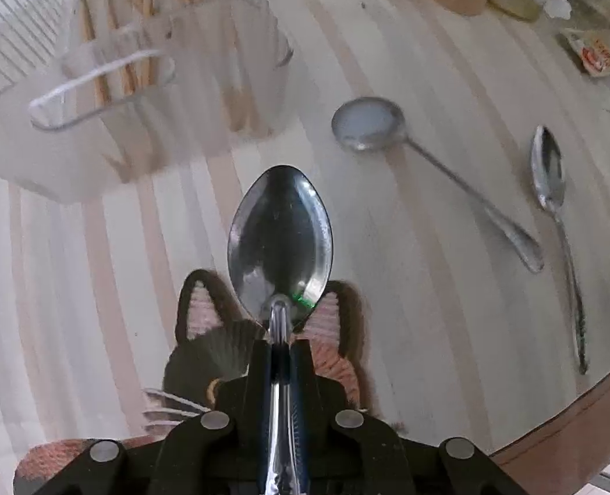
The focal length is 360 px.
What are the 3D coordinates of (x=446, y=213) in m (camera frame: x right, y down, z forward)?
(0.078, -0.019, 0.185)

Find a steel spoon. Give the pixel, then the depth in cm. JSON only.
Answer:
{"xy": [279, 235], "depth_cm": 11.8}

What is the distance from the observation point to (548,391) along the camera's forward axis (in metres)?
0.166

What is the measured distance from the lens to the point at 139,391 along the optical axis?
15.9 cm

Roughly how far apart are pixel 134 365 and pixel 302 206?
0.120 meters

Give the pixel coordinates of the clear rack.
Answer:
[2,53]

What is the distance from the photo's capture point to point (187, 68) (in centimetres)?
11.3

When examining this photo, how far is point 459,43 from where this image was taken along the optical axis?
0.213m

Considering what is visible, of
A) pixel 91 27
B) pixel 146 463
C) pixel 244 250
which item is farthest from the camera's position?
pixel 91 27

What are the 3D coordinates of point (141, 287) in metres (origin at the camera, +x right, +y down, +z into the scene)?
(-0.084, 0.020, 0.170)

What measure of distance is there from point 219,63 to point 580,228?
0.234 m

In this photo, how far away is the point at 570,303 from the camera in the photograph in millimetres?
177

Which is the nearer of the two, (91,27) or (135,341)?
(135,341)

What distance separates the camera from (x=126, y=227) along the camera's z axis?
176 millimetres

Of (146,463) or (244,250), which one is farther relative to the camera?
(244,250)

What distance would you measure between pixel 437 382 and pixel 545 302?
8.5 cm

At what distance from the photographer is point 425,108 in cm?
19.8

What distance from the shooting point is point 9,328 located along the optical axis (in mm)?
160
